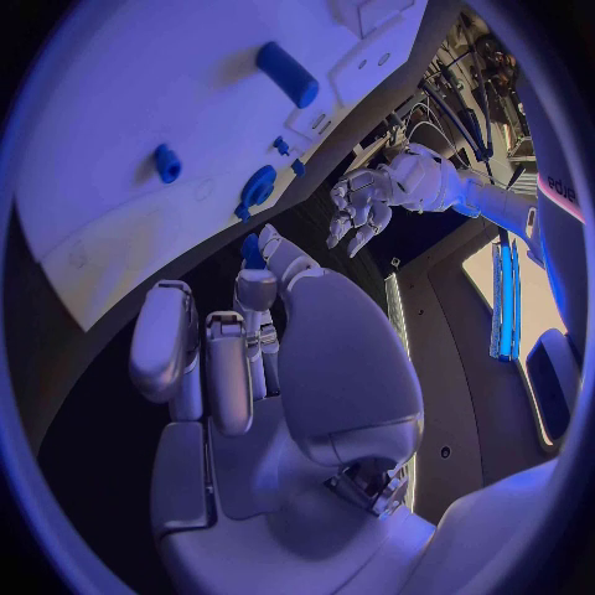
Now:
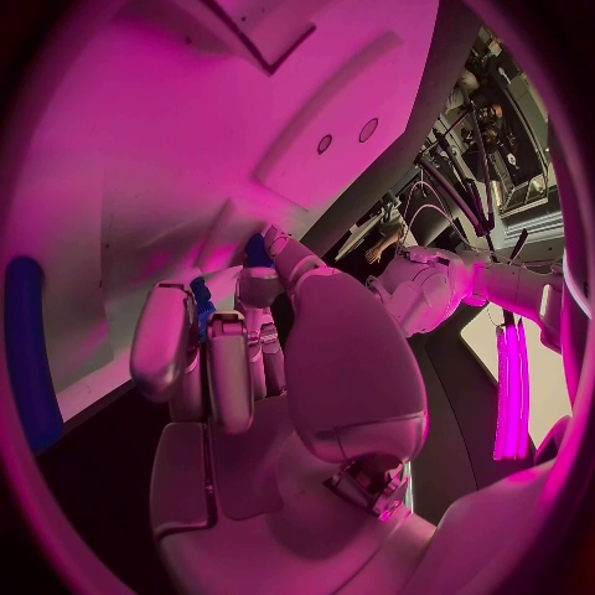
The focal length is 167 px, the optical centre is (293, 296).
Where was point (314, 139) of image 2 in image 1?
[356, 63]
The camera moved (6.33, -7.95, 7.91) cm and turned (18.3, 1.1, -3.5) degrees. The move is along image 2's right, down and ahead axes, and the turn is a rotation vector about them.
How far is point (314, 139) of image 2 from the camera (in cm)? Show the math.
Same point in image 1: (356, 63)
Lens distortion: too large to triangulate
Depth ≈ 7.9 cm
